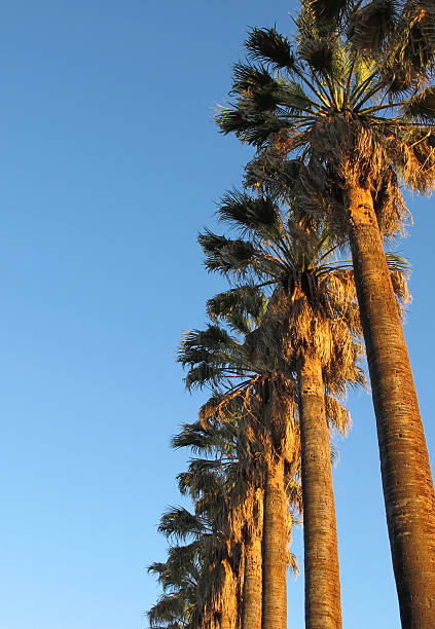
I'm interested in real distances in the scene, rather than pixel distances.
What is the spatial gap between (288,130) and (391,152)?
245 cm

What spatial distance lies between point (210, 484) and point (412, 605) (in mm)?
16672

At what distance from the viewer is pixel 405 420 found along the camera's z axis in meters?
8.99

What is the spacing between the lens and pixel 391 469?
339 inches

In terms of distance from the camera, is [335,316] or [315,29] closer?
[315,29]

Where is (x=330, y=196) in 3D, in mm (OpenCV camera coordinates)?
(2138, -2225, 12867)

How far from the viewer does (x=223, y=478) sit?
23.5 m

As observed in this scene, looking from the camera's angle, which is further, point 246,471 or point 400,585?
point 246,471

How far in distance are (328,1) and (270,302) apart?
7.16 m

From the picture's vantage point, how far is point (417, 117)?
504 inches

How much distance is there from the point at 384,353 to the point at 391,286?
1.60 metres

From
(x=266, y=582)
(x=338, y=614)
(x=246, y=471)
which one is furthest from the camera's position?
(x=246, y=471)

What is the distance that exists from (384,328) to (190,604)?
27.5 meters

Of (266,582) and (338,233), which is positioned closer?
(338,233)

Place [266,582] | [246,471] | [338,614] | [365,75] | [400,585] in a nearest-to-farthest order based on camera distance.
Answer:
1. [400,585]
2. [338,614]
3. [365,75]
4. [266,582]
5. [246,471]

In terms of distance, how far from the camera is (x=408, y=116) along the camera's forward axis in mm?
12836

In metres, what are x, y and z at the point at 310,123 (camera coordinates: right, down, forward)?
(1.95, -4.01, 14.32)

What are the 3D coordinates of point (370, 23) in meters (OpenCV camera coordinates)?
(2.44, -4.64, 10.84)

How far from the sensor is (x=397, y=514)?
827cm

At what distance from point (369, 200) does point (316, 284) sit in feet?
13.9

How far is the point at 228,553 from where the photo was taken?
23.8 metres

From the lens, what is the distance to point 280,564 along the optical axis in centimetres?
1705

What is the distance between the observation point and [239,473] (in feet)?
68.7
